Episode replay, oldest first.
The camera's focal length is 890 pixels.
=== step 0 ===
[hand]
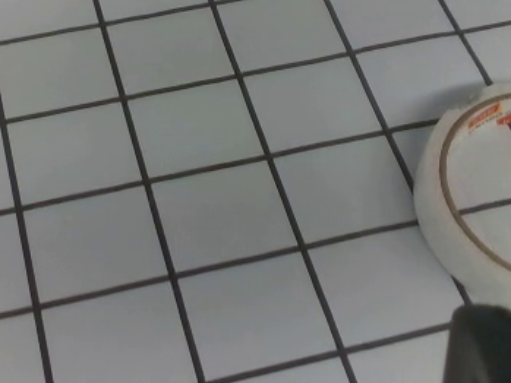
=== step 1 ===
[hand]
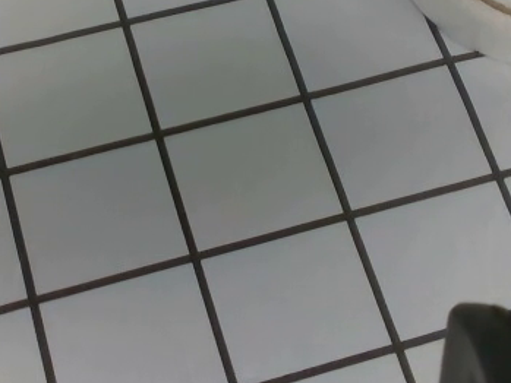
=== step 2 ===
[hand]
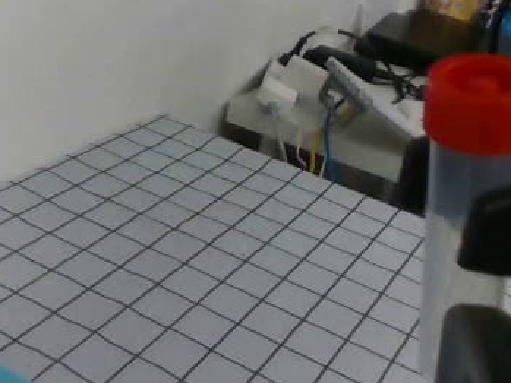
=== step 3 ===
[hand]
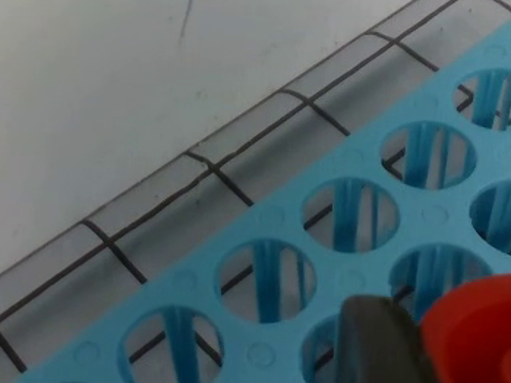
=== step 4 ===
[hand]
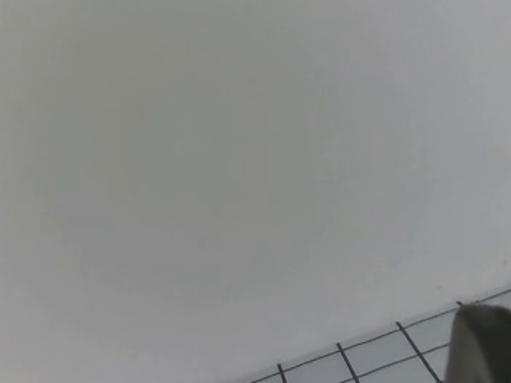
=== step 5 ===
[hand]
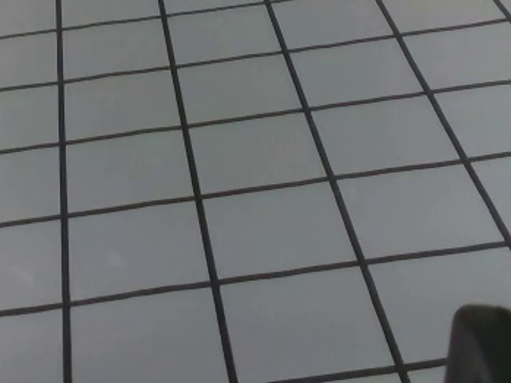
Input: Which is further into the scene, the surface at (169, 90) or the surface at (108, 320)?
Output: In terms of distance to the camera, between the surface at (169, 90) and the surface at (108, 320) the larger belongs to the surface at (169, 90).
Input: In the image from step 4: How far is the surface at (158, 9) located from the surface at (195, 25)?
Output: The straight-line distance between the surface at (158, 9) and the surface at (195, 25) is 1.1 in.
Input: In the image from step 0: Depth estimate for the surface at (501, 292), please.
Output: The surface at (501, 292) has a depth from the camera of 12.8 in.
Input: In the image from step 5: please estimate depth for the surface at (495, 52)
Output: In camera coordinates, the surface at (495, 52) has a depth of 15.7 in.
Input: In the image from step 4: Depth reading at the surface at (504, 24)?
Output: The depth of the surface at (504, 24) is 26.1 in.
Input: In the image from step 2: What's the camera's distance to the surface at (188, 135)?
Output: The surface at (188, 135) lies at roughly 45.1 in from the camera.
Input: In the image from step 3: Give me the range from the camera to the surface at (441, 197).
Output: The surface at (441, 197) appears at a camera distance of 10.4 in.
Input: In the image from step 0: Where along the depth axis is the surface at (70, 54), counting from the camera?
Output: The distance between the camera and the surface at (70, 54) comes out to 15.1 in.
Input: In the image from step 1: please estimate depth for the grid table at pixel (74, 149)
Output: From the lens, the grid table at pixel (74, 149) is about 11.1 in away.
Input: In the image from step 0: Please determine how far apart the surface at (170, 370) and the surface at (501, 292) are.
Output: Going straight from the surface at (170, 370) to the surface at (501, 292) covers 4.7 in.
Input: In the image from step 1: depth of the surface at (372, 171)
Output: Relative to the camera, the surface at (372, 171) sits at a depth of 11.6 in.
